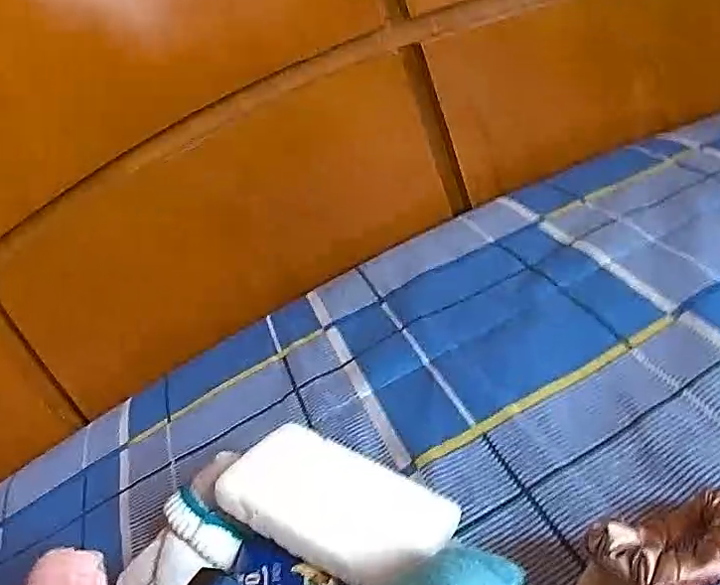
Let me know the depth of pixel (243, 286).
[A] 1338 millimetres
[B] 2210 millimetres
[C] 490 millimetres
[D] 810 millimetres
C

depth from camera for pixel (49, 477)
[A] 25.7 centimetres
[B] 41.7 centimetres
B

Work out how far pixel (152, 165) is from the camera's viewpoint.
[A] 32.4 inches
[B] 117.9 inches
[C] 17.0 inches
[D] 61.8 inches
C

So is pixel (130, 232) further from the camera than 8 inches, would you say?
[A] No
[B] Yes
B

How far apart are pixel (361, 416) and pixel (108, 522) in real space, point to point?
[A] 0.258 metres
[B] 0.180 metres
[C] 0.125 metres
B

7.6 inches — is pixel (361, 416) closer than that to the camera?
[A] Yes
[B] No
B

